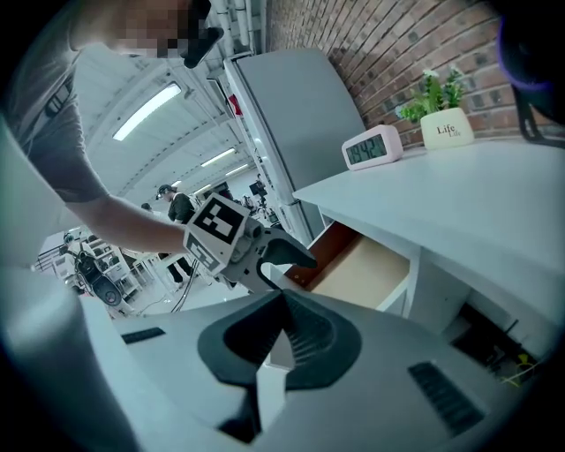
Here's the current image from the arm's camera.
Input: From the camera, how far is the point at 346,133? Give it in mm. Digits only.
Output: 538
Input: What's the camera depth reading for the point at 210,130? Give it in mm. Digits only.
Output: 2432
Input: Find the difference in distance from the camera, the point at 331,276 versus the point at 257,282. Give it in mm. Digits only.
Output: 206
Input: The point at 392,169 is how far from the camera? Give it in mm. Digits only.
Output: 162
Input: Estimate the distance between the camera and the point at 207,174. Give it in mm. Digits only.
Output: 3680
Input: Quick one: depth of the point at 259,259? Give it in mm. Digits only.
Output: 196
